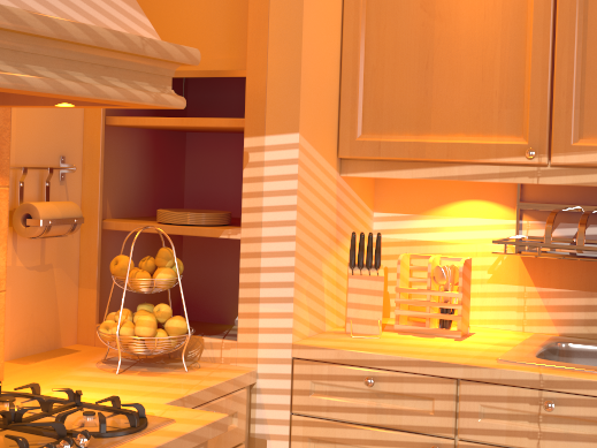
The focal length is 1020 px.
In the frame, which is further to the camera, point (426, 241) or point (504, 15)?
point (426, 241)

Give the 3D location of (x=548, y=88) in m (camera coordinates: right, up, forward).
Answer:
(0.65, 0.36, 2.70)

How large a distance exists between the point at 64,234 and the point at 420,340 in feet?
3.36

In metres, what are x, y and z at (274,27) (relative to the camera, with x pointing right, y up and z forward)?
(-0.06, 0.53, 2.72)

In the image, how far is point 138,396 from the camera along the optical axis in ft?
7.87

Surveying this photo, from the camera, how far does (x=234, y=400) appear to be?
2.66 m

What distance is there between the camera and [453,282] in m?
2.96

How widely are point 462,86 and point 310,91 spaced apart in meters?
0.42

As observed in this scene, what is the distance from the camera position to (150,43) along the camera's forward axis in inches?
79.0

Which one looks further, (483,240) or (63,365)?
(483,240)

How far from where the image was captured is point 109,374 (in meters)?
2.62

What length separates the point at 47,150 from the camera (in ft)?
9.32

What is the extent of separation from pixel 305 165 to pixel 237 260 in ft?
2.64

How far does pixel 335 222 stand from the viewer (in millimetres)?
2967

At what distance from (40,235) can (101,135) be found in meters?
0.42

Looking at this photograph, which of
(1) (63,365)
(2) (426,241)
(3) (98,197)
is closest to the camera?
(1) (63,365)

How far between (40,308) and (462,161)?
4.09 feet

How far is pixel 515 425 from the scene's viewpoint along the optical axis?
250 centimetres

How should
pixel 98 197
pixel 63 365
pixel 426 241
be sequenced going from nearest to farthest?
pixel 63 365 → pixel 98 197 → pixel 426 241

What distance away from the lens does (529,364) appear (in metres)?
2.54

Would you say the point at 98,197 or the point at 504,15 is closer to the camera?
the point at 504,15

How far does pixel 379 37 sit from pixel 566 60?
0.53 m

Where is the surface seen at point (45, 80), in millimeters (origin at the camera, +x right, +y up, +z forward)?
(-441, 250, 1750)
